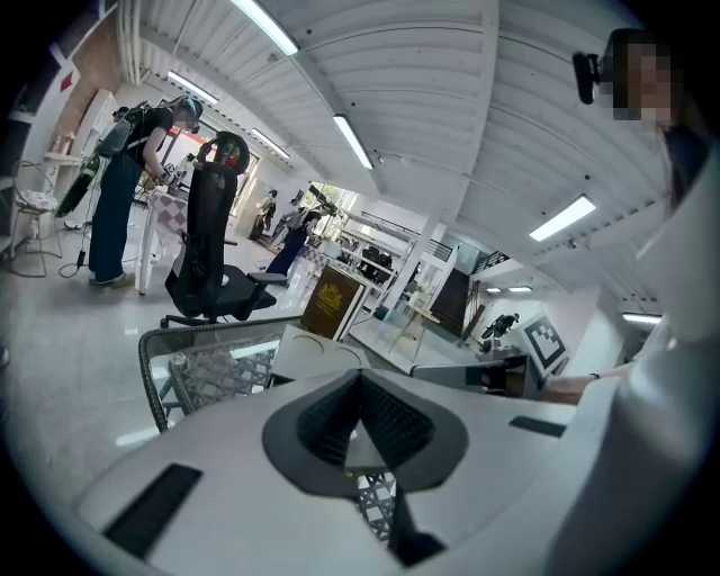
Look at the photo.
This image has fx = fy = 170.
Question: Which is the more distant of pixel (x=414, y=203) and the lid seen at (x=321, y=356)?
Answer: pixel (x=414, y=203)

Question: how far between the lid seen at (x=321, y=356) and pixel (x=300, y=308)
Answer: 2.12 metres

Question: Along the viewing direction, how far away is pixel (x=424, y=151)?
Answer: 2.07 metres

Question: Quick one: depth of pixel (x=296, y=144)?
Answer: 3.22 metres

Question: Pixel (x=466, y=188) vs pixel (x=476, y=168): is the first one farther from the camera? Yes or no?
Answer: yes

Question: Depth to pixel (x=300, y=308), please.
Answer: 2.37 metres

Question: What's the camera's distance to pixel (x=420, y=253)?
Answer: 3.63 metres

